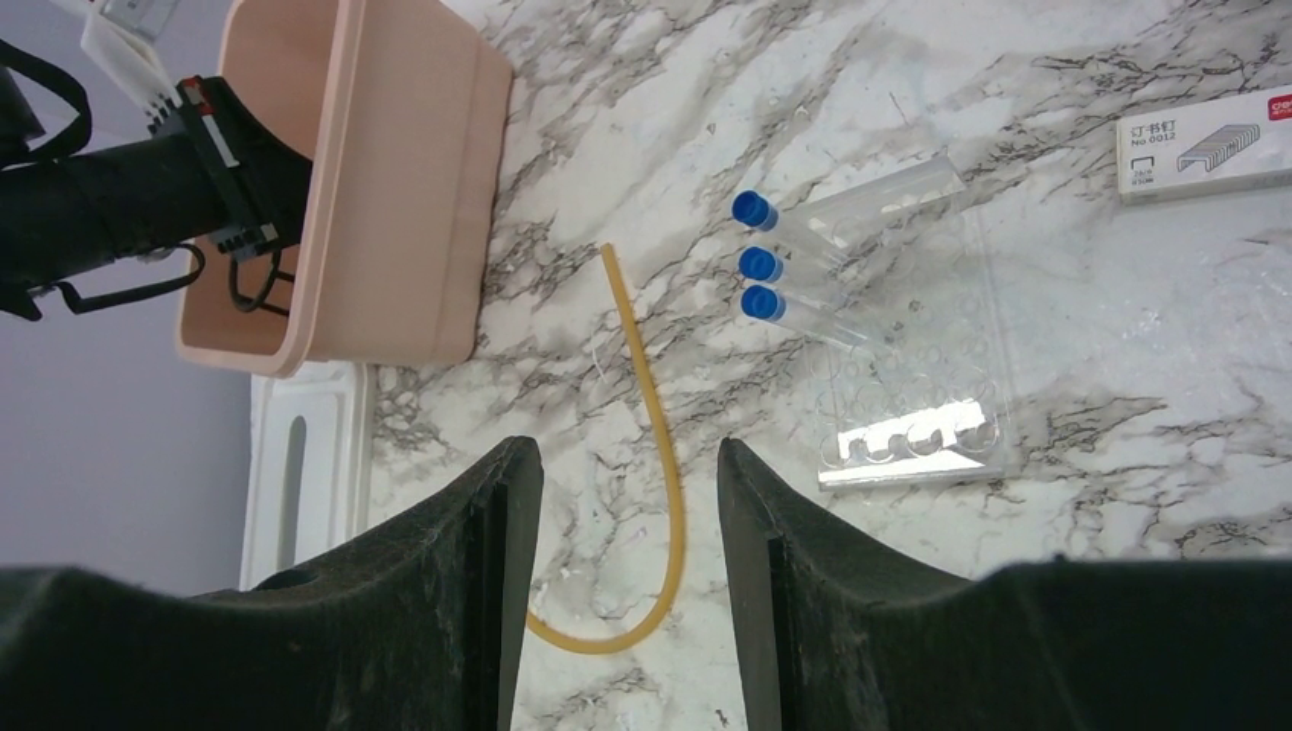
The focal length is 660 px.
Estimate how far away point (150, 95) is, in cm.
36.7
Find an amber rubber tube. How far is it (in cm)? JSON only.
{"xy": [581, 646], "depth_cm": 40.7}
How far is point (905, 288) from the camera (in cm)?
31.0
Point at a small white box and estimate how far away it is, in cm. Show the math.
Position in the image: (1204, 148)
Opposite edges: (1200, 104), (1212, 192)
Span in pixels = sqrt((1212 - 1200)**2 + (192 - 104)**2) = 89 px
Actual span ~ 3.2 cm
Depth = focal length * actual span / span in pixels = 660 * 3.2 / 89 = 23.7 cm
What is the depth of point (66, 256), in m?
0.332
